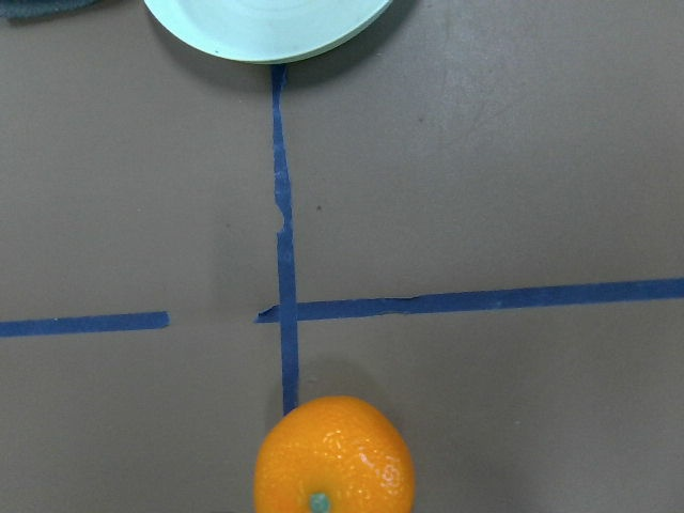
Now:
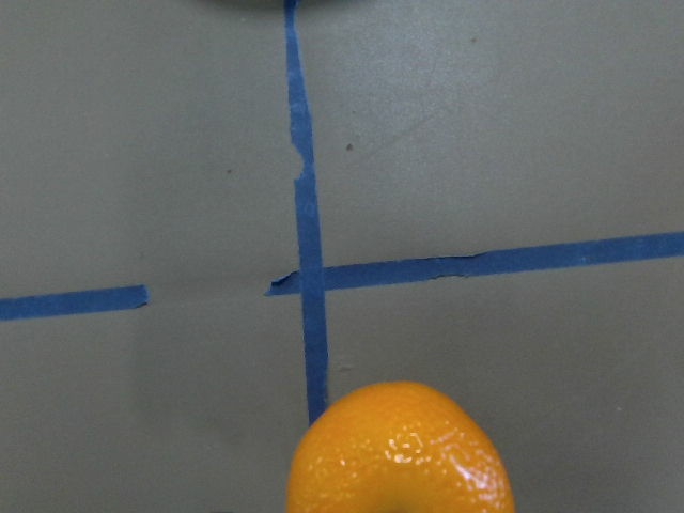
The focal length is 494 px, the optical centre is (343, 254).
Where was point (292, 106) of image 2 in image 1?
[276, 173]
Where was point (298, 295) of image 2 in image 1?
[278, 323]
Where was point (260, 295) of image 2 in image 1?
[249, 322]
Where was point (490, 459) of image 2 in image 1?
[391, 458]
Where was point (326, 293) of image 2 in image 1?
[298, 323]
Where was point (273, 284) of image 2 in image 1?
[259, 315]
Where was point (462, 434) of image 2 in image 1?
[371, 440]
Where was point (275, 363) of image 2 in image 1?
[260, 375]
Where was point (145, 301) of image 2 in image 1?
[168, 324]
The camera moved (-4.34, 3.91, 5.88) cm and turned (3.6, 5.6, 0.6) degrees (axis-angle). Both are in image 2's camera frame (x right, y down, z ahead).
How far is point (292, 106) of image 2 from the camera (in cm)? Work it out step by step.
In image 1: (276, 173)
Lens distortion: small
Without the rotation = (276, 173) rotated by (-3.6, -5.6, -0.6) degrees = (226, 204)
Parallax in y = 204 - 106 = 98 px
Pixels from centre = 204 - 254 = -50 px
Depth = (focal length × move down - pixels from centre × move ahead) / parallax = (494 × 3.91 - (-50) × 5.88) / 98 = (1931.54 - (-294)) / 98 = 2225.54 / 98 = 22.7 cm
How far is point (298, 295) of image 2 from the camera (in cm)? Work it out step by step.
In image 1: (278, 323)
Lens distortion: small
Without the rotation = (278, 323) rotated by (-3.6, -5.6, -0.6) degrees = (228, 357)
Parallax in x = 228 - 298 = -70 px
Pixels from centre = 228 - 343 = -115 px
Depth = (focal length × move right - pixels from centre × move ahead) / parallax = (494 × (-4.34) - (-115) × 5.88) / (-70) = (-2143.96 - (-676.2)) / (-70) = -1467.76 / (-70) = 21.0 cm
